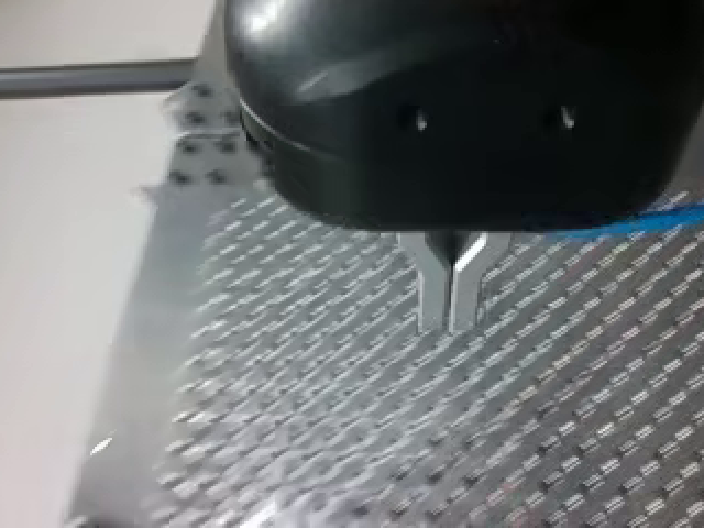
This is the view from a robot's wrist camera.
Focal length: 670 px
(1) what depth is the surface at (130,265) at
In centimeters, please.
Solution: 49.1 centimeters
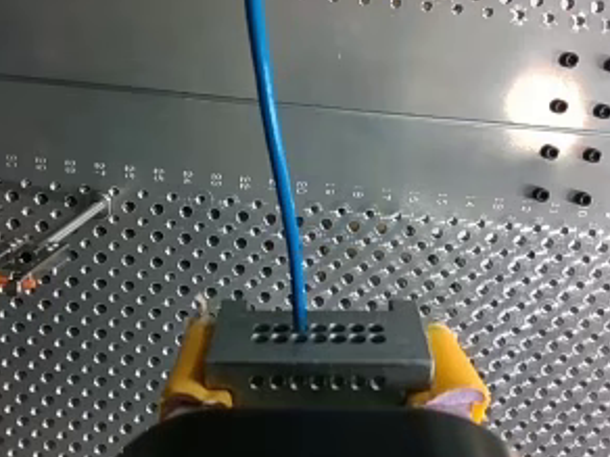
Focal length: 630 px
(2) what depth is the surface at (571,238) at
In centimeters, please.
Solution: 45.3 centimeters
